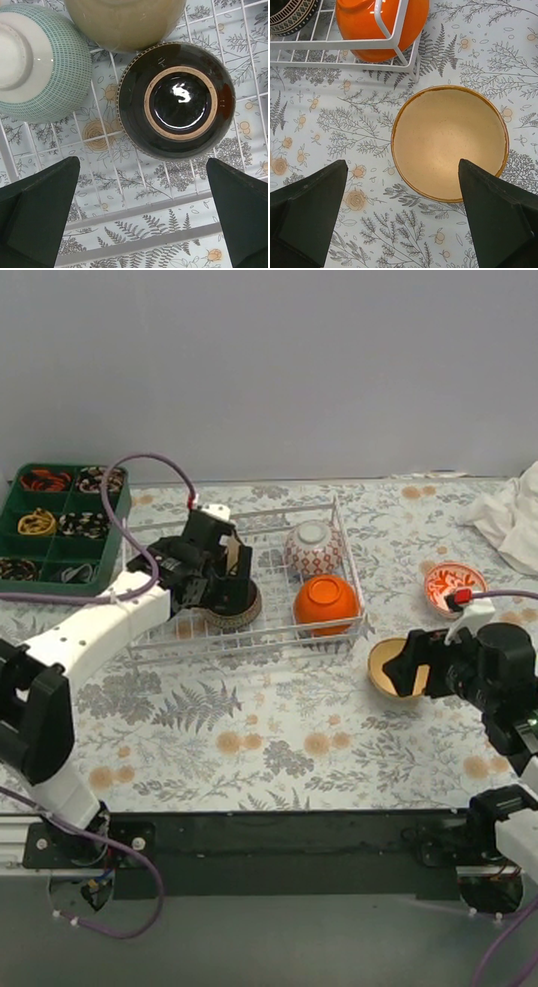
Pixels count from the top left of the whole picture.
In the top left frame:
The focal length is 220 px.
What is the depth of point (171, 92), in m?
0.168
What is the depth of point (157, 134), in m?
0.177
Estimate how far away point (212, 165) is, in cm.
14.2
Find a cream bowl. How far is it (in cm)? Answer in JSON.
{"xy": [124, 22], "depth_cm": 16.5}
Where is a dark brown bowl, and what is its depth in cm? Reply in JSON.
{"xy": [177, 100], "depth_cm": 16.8}
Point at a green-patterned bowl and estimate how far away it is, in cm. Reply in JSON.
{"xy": [23, 61], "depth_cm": 16.2}
